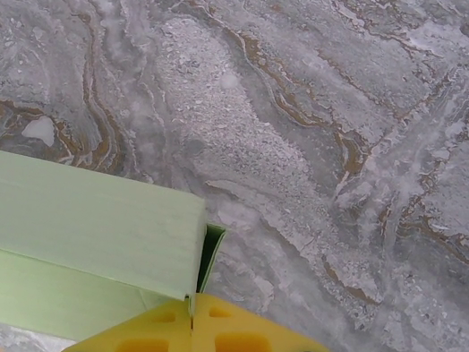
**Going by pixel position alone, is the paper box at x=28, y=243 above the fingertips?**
yes

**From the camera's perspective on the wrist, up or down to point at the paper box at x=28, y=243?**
up

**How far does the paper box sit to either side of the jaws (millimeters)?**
left by 38

